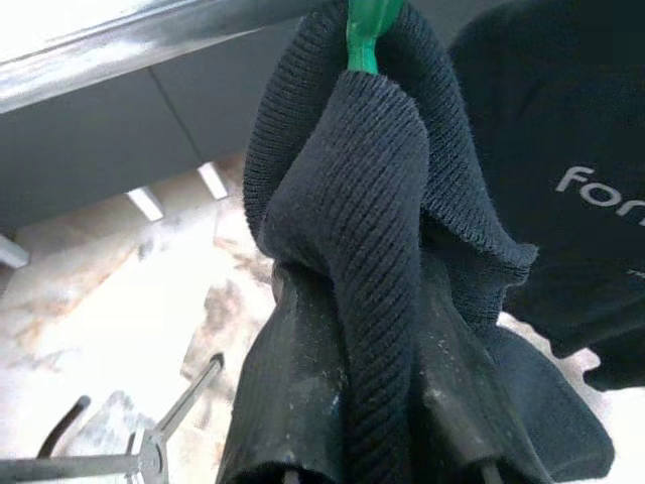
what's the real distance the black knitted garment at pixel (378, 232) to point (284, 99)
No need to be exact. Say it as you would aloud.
forty-three millimetres
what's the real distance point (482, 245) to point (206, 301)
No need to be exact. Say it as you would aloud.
nine hundred five millimetres
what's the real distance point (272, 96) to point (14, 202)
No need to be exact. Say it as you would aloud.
nine hundred eighty-two millimetres
